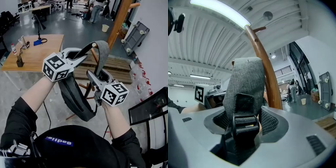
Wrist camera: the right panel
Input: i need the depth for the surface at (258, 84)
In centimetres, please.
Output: Roughly 9.8 cm.
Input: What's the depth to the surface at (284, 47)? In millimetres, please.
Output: Somewhere near 3388 mm.
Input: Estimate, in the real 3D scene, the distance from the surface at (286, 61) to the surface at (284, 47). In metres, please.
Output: 1.764 m
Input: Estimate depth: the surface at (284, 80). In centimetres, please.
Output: Depth: 529.6 cm.
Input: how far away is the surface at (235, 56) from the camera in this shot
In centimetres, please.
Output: 180.6 cm.
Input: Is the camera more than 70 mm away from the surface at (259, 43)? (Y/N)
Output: Y
